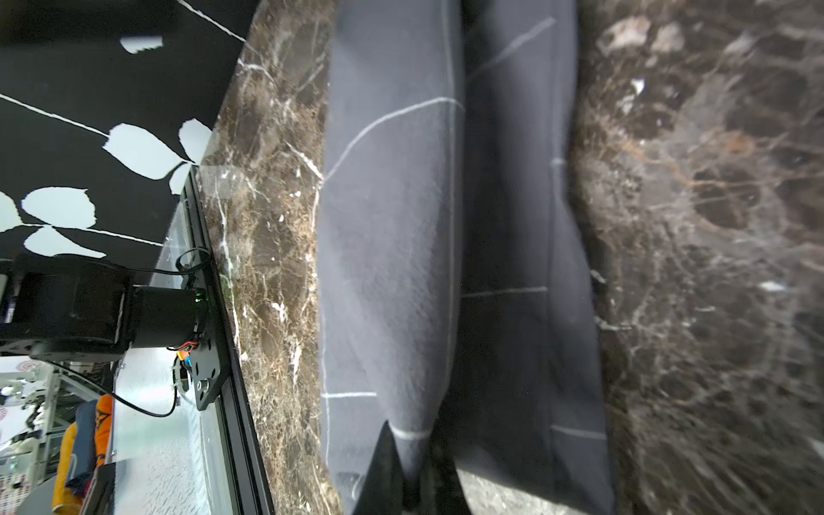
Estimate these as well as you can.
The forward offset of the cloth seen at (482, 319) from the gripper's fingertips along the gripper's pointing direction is 0.033 m.
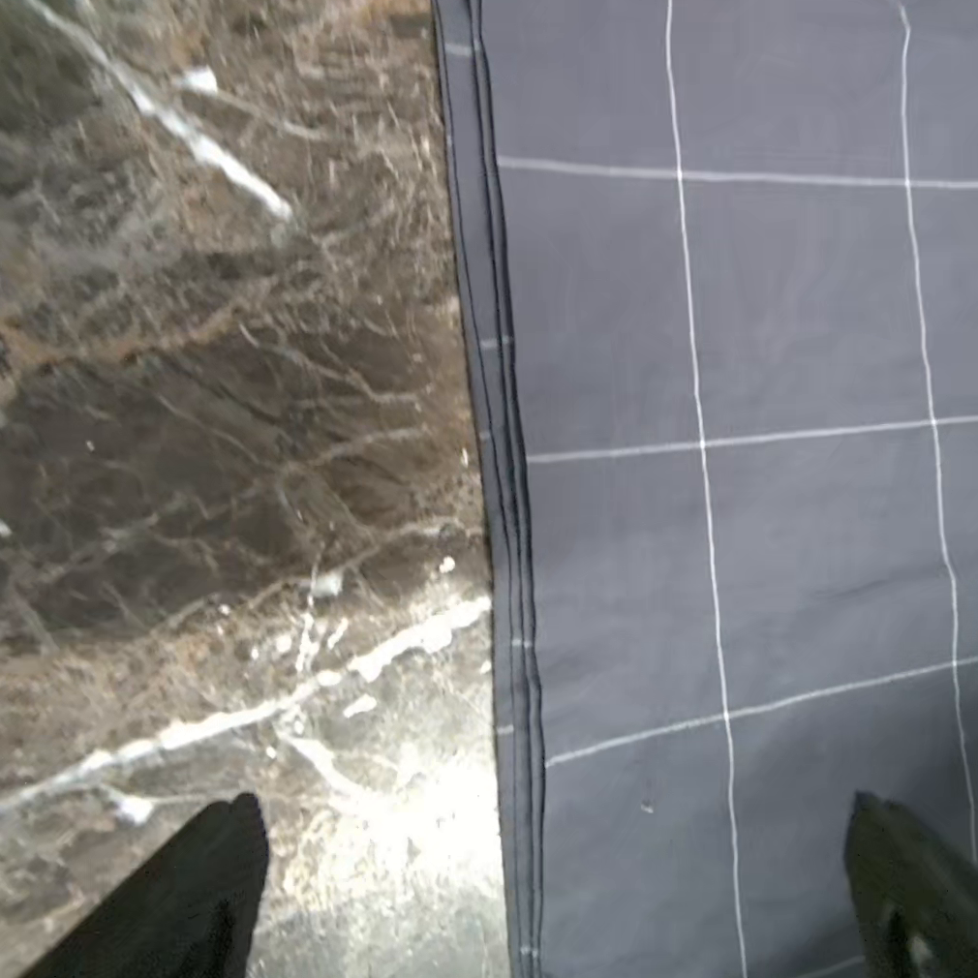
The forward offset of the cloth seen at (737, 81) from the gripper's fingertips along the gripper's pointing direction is 0.199 m.
